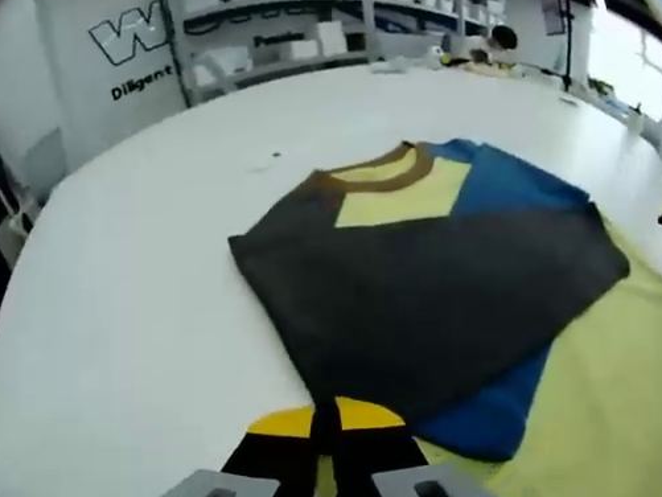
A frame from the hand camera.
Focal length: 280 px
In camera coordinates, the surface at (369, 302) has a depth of 6 in.
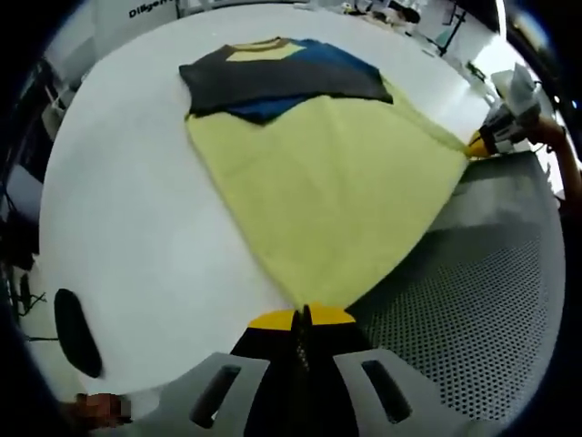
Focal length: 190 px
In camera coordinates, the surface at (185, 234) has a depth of 5 in.
